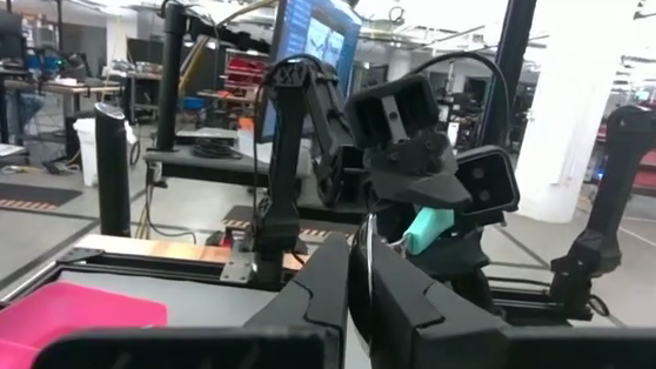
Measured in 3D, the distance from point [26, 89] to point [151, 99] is 1.56 metres.
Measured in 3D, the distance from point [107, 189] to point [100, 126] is 0.32 metres.
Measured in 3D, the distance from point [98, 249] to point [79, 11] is 5.36 metres.
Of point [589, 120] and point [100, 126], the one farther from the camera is point [589, 120].
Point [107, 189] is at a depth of 1.90 metres.
